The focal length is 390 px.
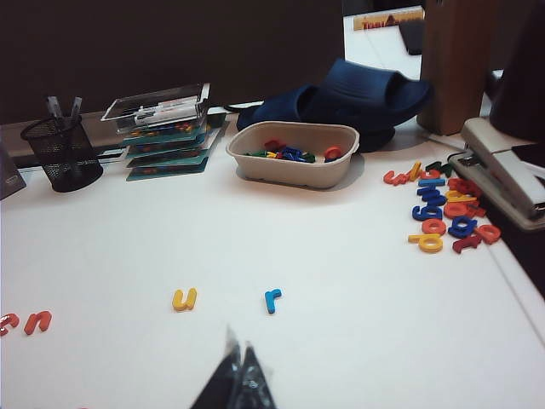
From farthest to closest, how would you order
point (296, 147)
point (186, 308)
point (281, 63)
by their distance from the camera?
point (281, 63) → point (296, 147) → point (186, 308)

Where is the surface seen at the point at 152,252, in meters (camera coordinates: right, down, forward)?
(-0.153, 0.060, 0.474)

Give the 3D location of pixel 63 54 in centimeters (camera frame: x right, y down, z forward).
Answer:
(-40.4, -28.2, 73.4)

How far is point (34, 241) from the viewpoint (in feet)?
1.74

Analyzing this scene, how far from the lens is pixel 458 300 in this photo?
35.2 cm

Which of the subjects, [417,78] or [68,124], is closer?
[68,124]

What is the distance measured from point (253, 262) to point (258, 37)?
452 millimetres

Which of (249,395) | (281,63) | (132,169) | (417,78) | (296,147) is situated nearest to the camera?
(249,395)

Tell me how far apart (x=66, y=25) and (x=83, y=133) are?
0.751 feet

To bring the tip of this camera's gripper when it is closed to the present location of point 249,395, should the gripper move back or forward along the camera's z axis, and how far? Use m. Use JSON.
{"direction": "back", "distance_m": 0.017}

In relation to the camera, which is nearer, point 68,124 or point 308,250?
point 308,250

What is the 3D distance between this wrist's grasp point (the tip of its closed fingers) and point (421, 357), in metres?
0.27

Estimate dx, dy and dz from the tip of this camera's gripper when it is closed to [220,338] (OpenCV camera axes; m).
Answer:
(-0.044, 0.087, 0.261)

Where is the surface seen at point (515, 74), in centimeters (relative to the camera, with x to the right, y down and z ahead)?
(33.2, -17.9, 54.2)

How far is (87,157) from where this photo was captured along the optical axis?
0.64 metres

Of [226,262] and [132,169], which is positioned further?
[132,169]

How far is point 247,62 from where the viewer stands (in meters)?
0.73

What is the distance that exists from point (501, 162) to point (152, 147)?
1.657 ft

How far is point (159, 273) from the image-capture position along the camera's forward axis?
0.44 meters

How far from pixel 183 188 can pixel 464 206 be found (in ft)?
1.26

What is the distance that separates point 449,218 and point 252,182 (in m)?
0.27

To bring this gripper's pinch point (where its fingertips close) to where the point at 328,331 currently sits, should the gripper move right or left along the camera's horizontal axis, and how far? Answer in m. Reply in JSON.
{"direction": "right", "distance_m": 0.054}

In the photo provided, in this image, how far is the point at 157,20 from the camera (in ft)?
2.26

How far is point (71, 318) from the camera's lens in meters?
0.41

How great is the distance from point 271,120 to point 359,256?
30.6 centimetres

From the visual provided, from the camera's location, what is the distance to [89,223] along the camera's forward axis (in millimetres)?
546

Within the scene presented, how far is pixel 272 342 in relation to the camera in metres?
0.34
